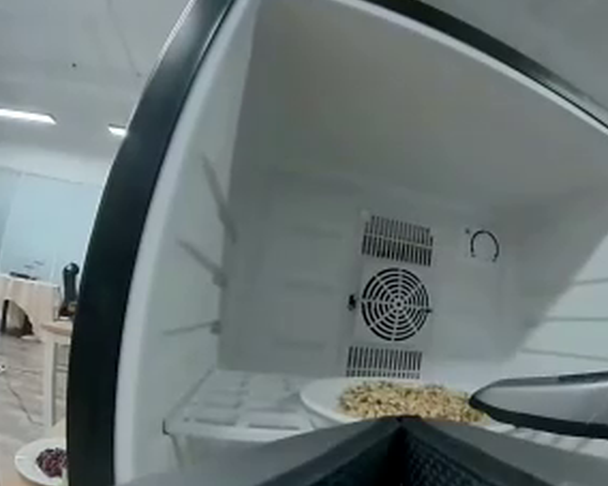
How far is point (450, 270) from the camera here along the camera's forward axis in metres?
0.358

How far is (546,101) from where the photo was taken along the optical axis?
0.177 meters

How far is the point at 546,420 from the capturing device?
112 mm

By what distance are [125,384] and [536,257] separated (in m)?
0.413

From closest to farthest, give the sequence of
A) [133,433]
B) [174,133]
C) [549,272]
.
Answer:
[133,433] < [174,133] < [549,272]

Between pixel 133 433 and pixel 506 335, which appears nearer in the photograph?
pixel 133 433

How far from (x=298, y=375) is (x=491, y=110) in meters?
0.296

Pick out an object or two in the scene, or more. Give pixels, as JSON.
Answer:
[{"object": "small dish", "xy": [46, 461]}, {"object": "plate", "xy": [401, 403]}]

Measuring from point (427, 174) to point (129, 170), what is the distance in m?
0.278

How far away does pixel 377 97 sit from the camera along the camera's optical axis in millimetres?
221

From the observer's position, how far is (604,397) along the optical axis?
92 mm

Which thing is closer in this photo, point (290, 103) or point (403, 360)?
point (290, 103)

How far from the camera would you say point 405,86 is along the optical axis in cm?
20.5

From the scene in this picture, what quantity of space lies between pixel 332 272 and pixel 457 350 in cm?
17.7

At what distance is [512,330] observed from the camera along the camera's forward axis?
342 mm

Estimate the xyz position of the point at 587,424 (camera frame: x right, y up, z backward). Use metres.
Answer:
(0.123, -0.083, -0.095)

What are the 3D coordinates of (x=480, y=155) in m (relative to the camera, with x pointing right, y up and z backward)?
(0.157, 0.084, -0.261)

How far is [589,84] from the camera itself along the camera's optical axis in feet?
7.110
